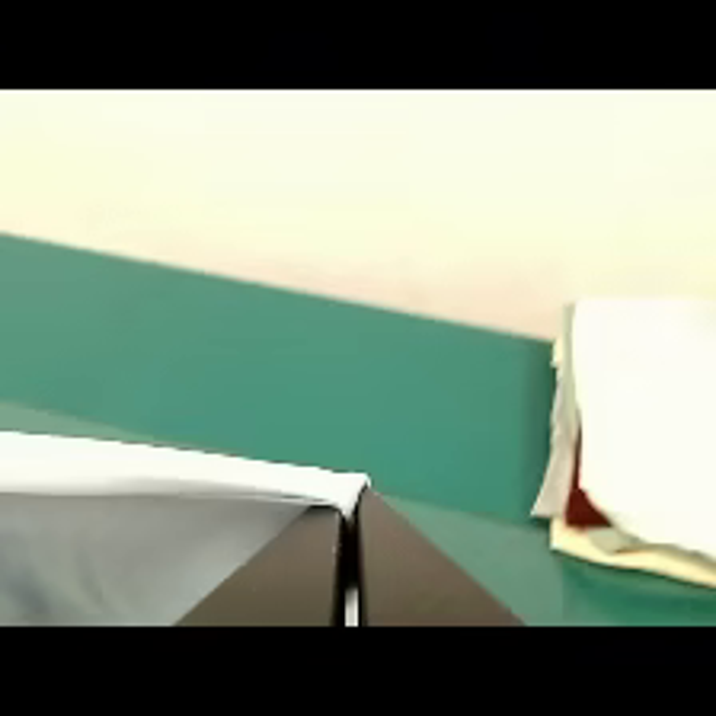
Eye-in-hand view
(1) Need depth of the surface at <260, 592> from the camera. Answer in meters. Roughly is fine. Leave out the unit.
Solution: 0.11
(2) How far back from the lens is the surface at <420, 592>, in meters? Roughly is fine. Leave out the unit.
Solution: 0.11
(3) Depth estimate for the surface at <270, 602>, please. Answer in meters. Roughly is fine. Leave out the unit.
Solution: 0.11
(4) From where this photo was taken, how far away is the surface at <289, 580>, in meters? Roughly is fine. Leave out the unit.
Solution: 0.12
